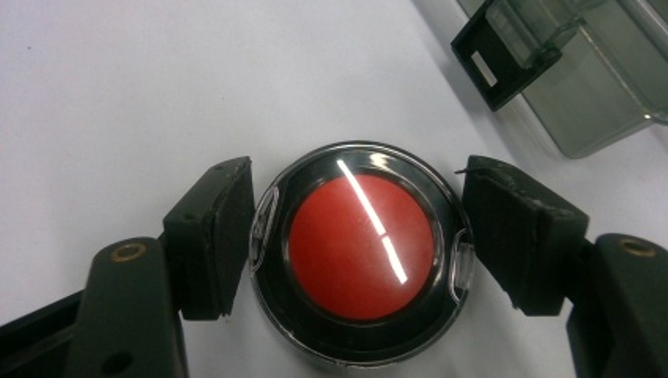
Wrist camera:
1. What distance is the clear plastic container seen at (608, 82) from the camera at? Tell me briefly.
Depth: 8.1 cm.
